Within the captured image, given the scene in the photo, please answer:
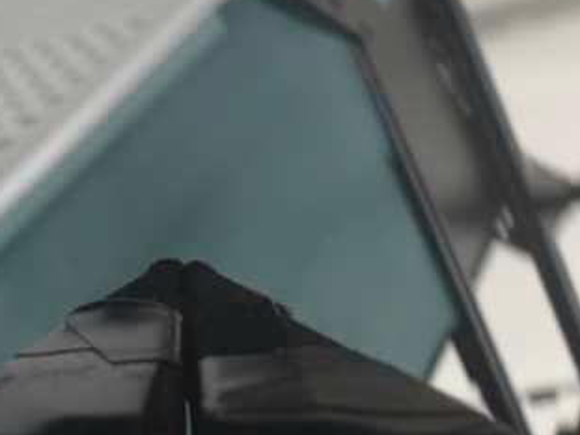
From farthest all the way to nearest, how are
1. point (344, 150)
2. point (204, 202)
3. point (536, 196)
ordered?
point (536, 196)
point (344, 150)
point (204, 202)

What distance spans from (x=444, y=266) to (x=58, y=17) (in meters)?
0.417

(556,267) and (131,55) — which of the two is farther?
(556,267)

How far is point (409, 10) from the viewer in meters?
0.831

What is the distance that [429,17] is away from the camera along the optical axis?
861 millimetres

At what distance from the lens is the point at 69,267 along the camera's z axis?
0.524 metres

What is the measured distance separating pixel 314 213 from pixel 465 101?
240mm

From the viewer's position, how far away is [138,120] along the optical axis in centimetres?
57.7

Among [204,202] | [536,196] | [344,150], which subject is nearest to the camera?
[204,202]

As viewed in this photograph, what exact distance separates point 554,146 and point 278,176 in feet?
2.770

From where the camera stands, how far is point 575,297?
0.968m

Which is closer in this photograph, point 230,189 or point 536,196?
point 230,189

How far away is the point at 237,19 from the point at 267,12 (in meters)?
0.031

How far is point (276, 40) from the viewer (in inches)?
27.13

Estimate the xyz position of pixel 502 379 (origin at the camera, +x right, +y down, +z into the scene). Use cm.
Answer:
(14.8, 11.4, 84.1)

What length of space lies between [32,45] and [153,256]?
0.150 meters

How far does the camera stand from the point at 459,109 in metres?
0.880

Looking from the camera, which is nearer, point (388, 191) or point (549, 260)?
point (388, 191)

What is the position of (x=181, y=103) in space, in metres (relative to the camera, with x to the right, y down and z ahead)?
(-0.055, -0.058, 0.607)

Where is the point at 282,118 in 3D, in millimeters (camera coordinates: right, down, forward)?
(-4, -56, 681)

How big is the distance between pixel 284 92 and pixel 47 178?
205 mm

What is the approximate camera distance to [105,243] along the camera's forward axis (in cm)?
54.5

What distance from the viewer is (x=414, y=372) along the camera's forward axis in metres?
0.770
